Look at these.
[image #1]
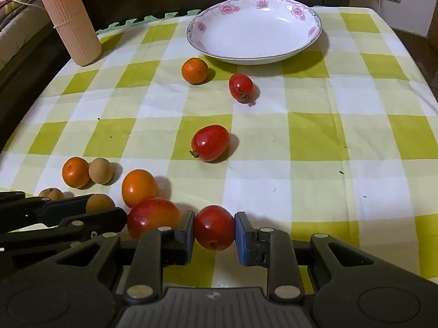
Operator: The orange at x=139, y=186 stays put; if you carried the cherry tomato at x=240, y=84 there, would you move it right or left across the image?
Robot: left
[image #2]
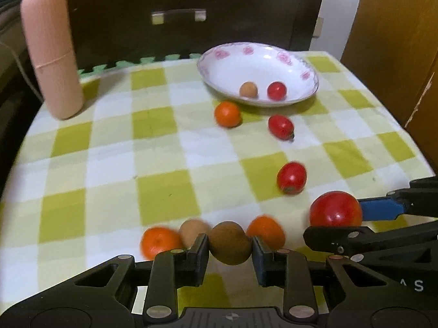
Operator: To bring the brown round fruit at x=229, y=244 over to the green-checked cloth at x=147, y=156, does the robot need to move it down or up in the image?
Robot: up
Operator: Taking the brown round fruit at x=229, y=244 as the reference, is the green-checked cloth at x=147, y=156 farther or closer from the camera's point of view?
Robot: farther
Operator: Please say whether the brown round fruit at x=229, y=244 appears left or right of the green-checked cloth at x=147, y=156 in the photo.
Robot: right
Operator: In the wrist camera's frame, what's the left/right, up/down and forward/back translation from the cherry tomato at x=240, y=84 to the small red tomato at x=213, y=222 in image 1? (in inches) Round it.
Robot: left by 1 inch, down by 4 inches and back by 5 inches
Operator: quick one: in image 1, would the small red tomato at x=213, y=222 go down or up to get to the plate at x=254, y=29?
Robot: up
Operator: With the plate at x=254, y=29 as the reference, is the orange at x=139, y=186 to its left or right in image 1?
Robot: left
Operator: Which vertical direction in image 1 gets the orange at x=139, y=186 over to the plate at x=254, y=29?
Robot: up
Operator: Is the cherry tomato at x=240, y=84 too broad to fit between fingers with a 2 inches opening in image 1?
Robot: no
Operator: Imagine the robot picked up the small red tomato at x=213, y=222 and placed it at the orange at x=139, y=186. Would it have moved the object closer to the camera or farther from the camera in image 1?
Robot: farther
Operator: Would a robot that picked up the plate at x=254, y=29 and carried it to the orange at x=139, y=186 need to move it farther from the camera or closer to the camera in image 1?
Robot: closer
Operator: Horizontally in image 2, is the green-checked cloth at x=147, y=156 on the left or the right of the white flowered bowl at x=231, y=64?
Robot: left
